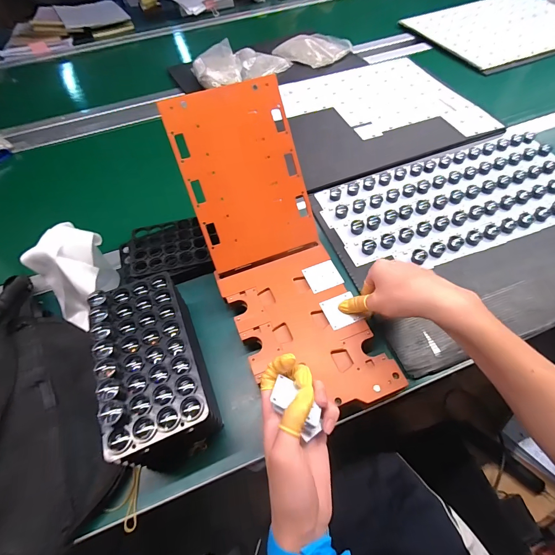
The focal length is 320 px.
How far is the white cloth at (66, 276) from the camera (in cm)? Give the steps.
Opposite edges: (26, 251), (88, 330)
True size: about 14.0 cm
Apparent size = sqrt((88 - 26)^2 + (330 - 251)^2) = 100 px
Distance = focal length * true size / apparent size = 320 * 14.0 / 100 = 44.8 cm
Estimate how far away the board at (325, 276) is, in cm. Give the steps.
Opposite edges: (307, 282), (338, 271)
True size: about 4.8 cm
Apparent size = sqrt((338 - 307)^2 + (282 - 271)^2) = 33 px
Distance = focal length * true size / apparent size = 320 * 4.8 / 33 = 46.5 cm
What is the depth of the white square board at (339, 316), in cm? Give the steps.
Opposite edges: (321, 308), (353, 295)
True size: about 4.7 cm
Apparent size = sqrt((353 - 321)^2 + (308 - 295)^2) = 35 px
Distance = focal length * true size / apparent size = 320 * 4.7 / 35 = 43.0 cm
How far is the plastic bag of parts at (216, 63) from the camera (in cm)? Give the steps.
Opposite edges: (195, 77), (236, 57)
True size: about 11.9 cm
Apparent size = sqrt((236 - 195)^2 + (77 - 57)^2) = 46 px
Distance = focal length * true size / apparent size = 320 * 11.9 / 46 = 82.8 cm
